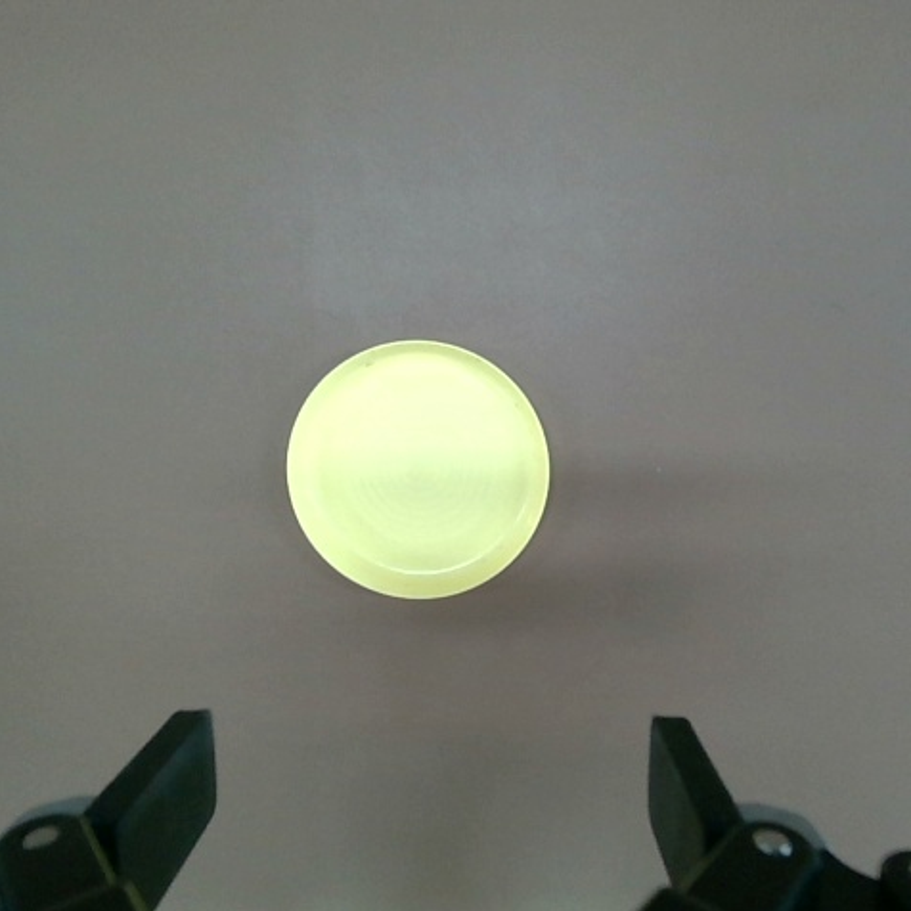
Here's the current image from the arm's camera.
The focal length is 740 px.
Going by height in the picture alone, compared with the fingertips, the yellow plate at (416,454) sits higher.
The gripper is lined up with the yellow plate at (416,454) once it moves 37 mm to the left and 22 mm up.
